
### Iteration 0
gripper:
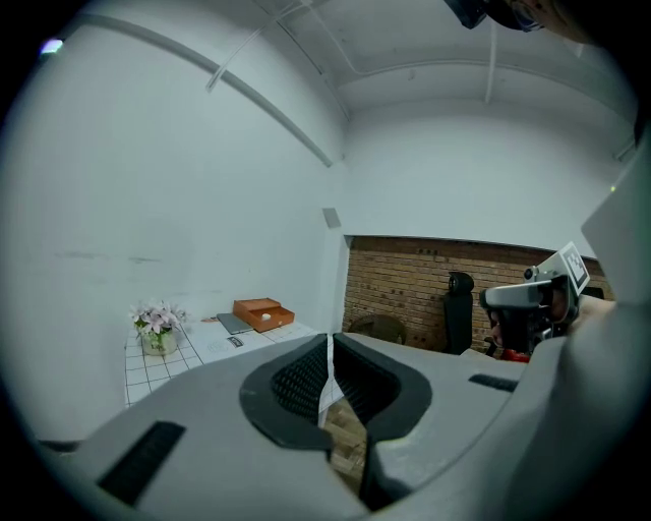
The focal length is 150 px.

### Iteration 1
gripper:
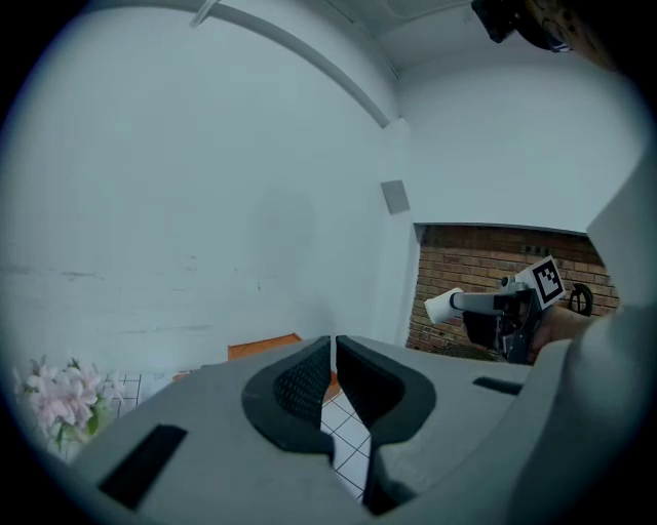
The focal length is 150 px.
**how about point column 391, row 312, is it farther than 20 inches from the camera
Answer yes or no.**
Yes

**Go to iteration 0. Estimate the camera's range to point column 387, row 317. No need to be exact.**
54 inches

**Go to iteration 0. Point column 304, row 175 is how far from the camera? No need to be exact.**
49 inches

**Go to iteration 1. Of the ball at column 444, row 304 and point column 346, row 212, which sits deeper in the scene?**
Point column 346, row 212

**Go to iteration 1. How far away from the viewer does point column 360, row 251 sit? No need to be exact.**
33 inches

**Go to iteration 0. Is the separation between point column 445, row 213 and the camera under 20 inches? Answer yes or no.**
No

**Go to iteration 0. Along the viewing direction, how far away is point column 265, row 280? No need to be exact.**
40 inches

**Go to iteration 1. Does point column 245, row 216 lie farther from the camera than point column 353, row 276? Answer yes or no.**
No

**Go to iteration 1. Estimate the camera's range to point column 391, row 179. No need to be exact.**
35 inches

